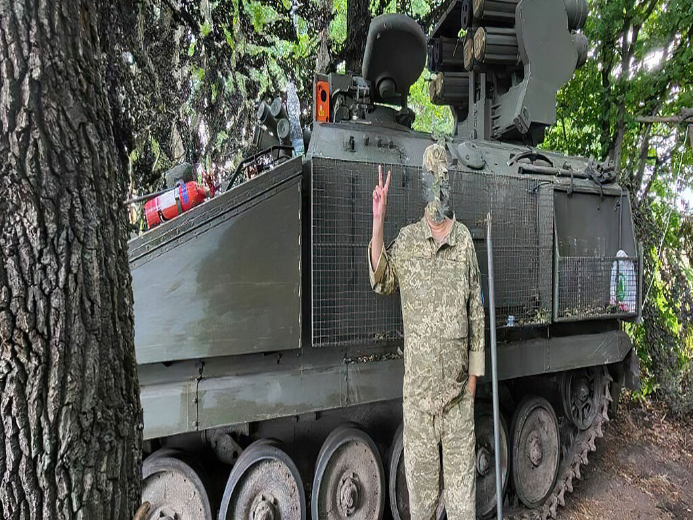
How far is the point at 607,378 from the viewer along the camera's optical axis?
168 inches

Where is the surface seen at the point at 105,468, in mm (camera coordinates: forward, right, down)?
(1219, -592, 514)

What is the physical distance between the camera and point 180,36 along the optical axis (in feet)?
24.2

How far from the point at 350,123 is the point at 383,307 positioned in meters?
1.31

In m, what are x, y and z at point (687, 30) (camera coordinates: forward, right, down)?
(5.89, 4.05, -2.73)

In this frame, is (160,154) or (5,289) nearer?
(5,289)

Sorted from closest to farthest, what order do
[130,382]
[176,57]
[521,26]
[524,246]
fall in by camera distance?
[130,382] → [524,246] → [521,26] → [176,57]

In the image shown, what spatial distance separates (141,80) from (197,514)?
147 inches

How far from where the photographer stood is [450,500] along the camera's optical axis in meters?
2.71

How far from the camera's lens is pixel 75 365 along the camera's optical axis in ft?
3.80

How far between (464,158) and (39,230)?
290 centimetres

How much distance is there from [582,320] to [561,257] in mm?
631

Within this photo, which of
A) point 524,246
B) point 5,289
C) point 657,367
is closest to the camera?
point 5,289

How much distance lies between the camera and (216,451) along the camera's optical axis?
10.0 ft

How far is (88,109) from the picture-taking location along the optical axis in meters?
1.17

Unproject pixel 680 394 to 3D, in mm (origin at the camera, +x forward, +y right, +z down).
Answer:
(5652, 3810, 1533)

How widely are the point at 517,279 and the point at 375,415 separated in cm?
136

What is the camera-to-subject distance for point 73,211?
1147 millimetres

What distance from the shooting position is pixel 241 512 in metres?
2.82

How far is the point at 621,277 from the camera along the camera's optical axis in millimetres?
3922

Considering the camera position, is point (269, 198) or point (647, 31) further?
point (647, 31)

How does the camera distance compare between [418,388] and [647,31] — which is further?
[647,31]

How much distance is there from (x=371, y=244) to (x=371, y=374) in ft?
2.82
